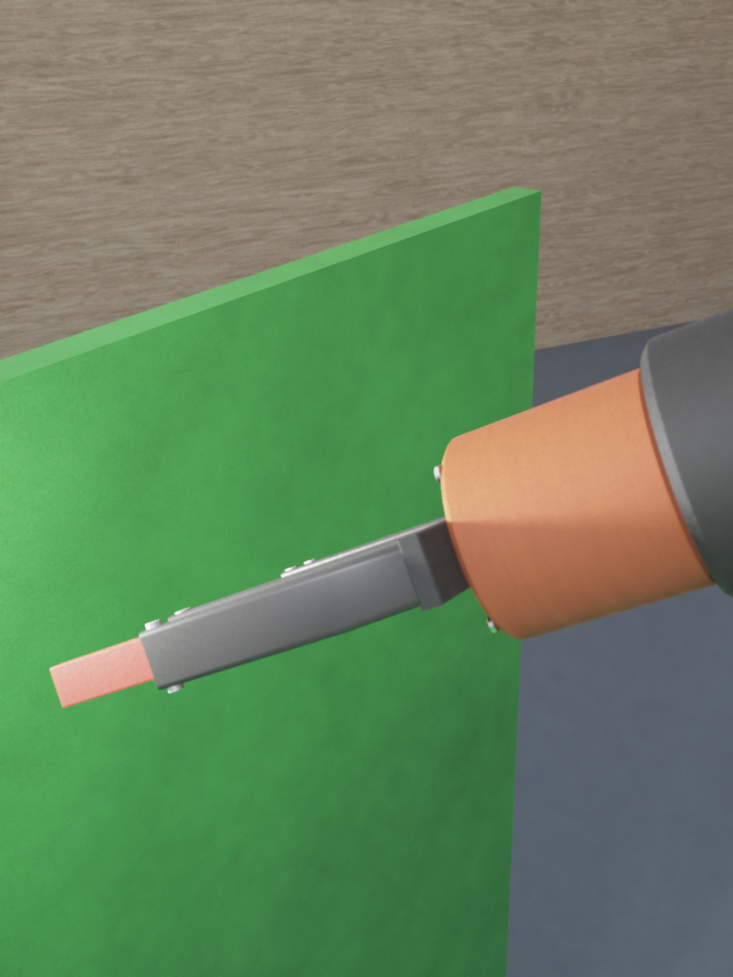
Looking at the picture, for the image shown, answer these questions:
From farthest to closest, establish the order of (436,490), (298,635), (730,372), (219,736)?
(436,490) → (219,736) → (298,635) → (730,372)

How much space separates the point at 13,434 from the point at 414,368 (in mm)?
262

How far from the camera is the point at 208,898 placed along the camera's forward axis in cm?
58.9

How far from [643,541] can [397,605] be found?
62mm

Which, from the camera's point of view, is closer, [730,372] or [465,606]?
[730,372]

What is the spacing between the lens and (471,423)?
0.69 meters

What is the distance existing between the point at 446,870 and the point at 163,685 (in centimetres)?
57.9

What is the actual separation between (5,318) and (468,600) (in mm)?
2628

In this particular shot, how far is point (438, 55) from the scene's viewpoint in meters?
3.31

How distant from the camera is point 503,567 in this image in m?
0.29

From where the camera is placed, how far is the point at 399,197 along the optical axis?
3.44 m

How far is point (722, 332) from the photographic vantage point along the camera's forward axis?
270 mm

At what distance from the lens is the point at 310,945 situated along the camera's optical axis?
2.259 feet

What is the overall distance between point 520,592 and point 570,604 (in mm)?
13

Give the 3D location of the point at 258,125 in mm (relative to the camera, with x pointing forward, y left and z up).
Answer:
(3171, 304, 1018)

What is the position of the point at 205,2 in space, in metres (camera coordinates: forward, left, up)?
(2.984, 0.424, 1.283)

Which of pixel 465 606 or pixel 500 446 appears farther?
pixel 465 606

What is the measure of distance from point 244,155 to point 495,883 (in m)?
2.64

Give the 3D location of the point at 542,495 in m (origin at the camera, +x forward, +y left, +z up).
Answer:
(0.282, -0.044, -0.002)

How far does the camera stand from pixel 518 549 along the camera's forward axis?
28.5cm

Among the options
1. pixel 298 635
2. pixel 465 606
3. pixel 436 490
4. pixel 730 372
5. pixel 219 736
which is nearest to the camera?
pixel 730 372

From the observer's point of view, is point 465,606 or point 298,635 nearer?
point 298,635

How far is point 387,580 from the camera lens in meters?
0.28
